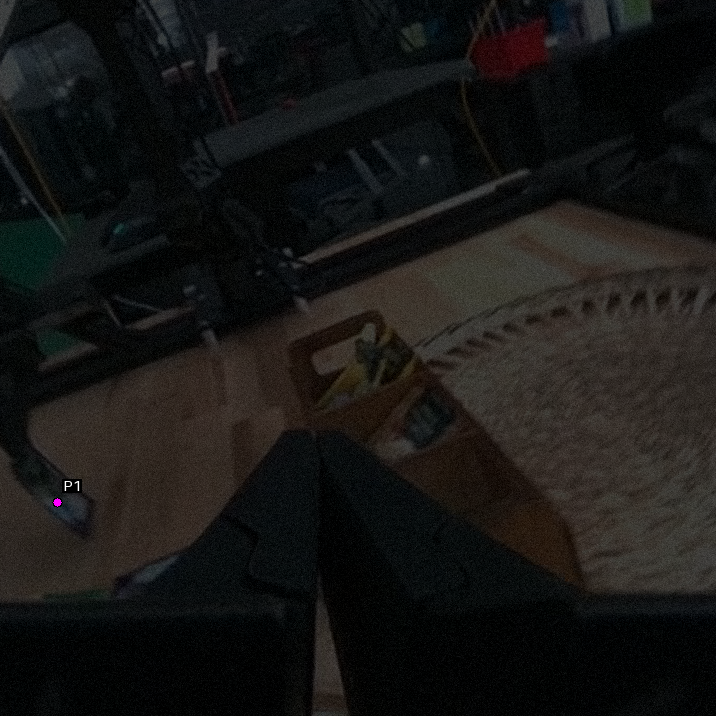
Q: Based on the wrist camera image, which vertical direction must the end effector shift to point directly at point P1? The gripper should go down.
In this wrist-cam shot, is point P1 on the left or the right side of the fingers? Left, no doubt.
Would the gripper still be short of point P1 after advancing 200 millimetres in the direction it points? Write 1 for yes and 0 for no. 1
